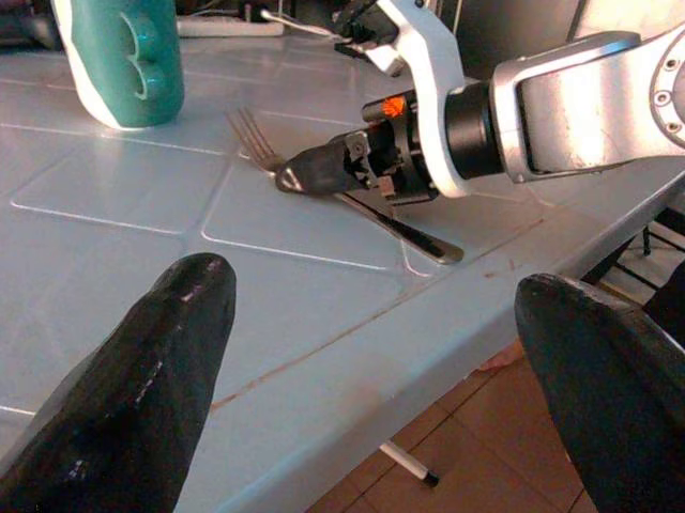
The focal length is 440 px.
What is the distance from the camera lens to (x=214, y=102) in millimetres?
397

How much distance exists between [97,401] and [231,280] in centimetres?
4.6

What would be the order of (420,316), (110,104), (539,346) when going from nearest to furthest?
(539,346) → (420,316) → (110,104)

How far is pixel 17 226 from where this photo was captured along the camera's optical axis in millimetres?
220

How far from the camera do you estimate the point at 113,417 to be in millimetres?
57

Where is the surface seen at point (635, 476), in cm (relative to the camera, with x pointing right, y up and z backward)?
(4.2, -3.2, -6.4)

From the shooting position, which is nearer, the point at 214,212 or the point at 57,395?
the point at 57,395

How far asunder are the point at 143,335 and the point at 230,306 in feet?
0.11

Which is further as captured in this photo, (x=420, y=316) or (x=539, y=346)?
(x=420, y=316)

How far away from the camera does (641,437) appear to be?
0.06 m

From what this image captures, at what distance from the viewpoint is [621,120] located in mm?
170

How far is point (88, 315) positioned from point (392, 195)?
15.6cm

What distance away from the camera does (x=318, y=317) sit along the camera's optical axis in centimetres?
19.4

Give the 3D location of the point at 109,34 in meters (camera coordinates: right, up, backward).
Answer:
(-0.150, 0.141, -0.277)

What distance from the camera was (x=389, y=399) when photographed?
0.541ft

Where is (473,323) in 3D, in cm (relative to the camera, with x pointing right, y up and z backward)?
(5.9, -3.1, -20.2)

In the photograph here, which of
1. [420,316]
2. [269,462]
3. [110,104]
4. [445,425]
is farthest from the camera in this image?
[445,425]

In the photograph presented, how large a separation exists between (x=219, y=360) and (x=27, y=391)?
3.88 inches

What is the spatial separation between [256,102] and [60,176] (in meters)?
0.19

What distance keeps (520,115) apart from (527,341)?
0.411ft

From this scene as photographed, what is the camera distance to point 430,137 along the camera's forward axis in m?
0.21

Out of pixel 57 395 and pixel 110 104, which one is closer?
pixel 57 395

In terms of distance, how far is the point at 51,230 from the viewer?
0.22 m
